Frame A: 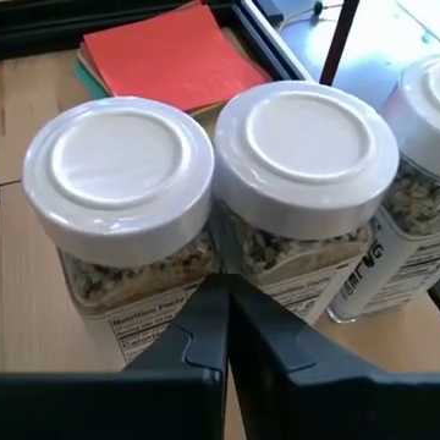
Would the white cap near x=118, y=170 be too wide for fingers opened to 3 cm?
yep
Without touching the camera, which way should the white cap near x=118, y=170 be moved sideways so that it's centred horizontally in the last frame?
right
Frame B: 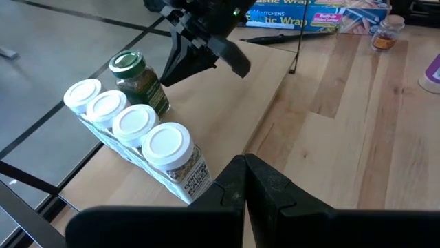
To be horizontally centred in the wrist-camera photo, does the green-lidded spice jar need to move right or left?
right
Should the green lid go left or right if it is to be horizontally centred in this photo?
right
